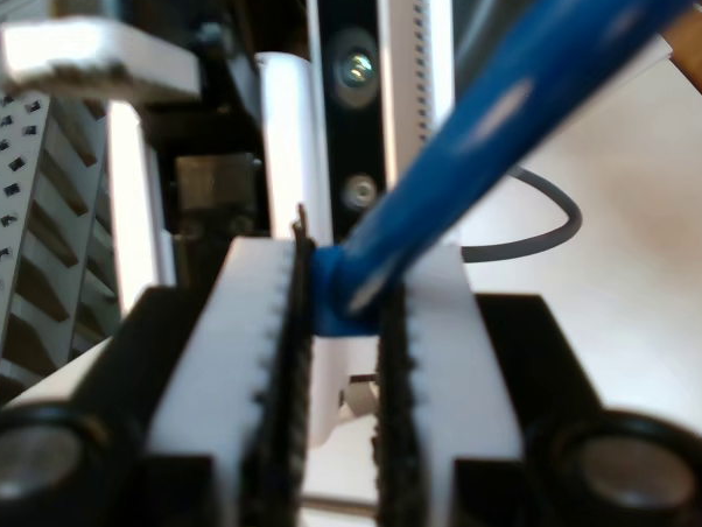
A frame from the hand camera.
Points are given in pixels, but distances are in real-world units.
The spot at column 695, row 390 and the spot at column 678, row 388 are 0.04 meters apart.
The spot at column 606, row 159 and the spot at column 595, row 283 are 0.33 meters apart.
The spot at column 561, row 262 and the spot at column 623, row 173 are 0.30 meters apart.
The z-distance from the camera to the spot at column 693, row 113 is 1.83 meters.
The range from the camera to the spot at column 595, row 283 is 1.65 meters.
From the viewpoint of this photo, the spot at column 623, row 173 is 1.74 meters away.
